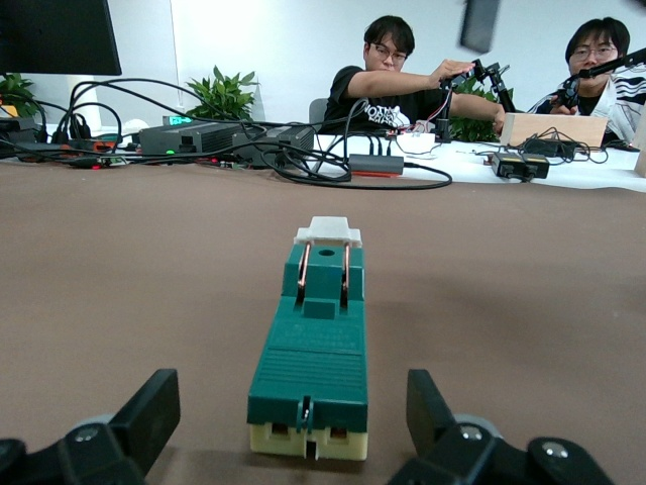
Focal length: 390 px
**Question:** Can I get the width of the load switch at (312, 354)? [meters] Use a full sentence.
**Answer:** A gripper closing on the load switch at (312, 354) needs an opening of about 0.043 metres.

